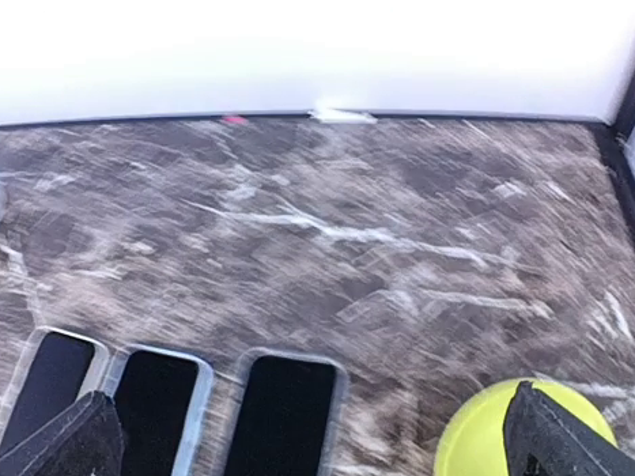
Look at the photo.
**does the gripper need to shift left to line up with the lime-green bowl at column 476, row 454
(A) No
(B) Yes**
(A) No

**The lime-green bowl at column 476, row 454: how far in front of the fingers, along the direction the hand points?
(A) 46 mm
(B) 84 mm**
(B) 84 mm

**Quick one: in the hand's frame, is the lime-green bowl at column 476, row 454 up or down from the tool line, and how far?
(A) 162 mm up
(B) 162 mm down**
(B) 162 mm down

